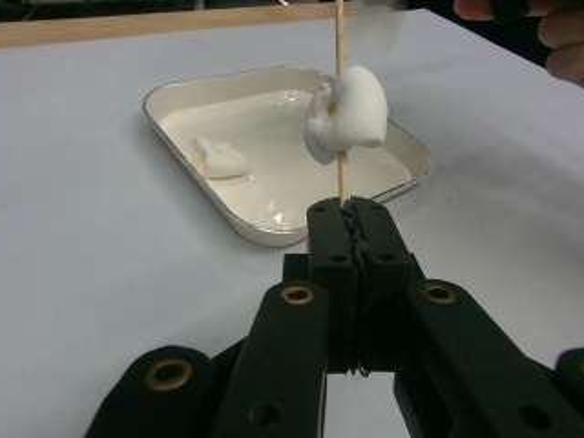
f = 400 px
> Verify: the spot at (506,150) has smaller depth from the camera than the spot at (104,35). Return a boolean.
true
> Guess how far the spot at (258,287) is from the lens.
0.186 m
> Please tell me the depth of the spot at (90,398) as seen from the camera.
0.141 m
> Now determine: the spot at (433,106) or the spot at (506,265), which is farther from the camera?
the spot at (433,106)
